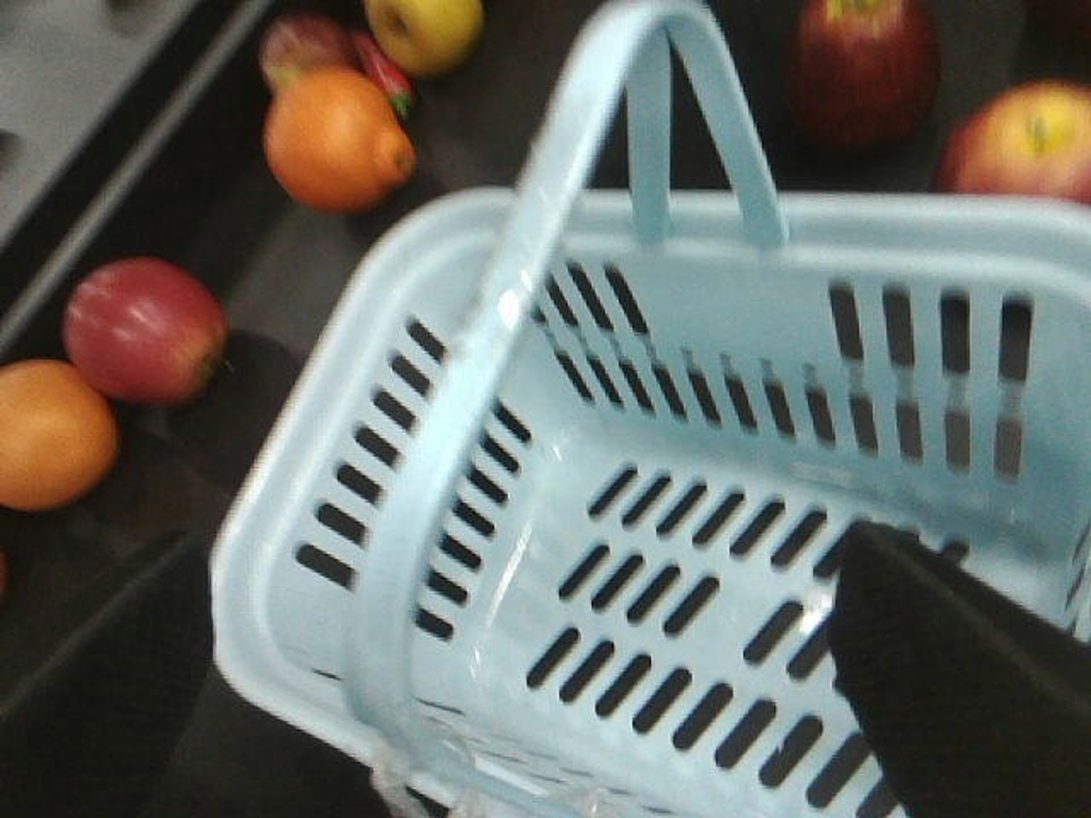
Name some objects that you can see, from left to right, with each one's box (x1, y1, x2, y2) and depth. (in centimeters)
1. orange fruit: [0, 360, 119, 511]; 53.3 cm
2. red apple: [63, 257, 228, 406]; 52.5 cm
3. light blue plastic basket: [213, 0, 1091, 818]; 41.6 cm
4. red apple: [259, 12, 360, 92]; 62.7 cm
5. orange fruit: [264, 66, 416, 211]; 54.7 cm
6. red chili pepper: [353, 31, 414, 119]; 63.5 cm
7. red apple: [788, 0, 941, 153]; 39.3 cm
8. red apple: [934, 80, 1091, 204]; 33.4 cm

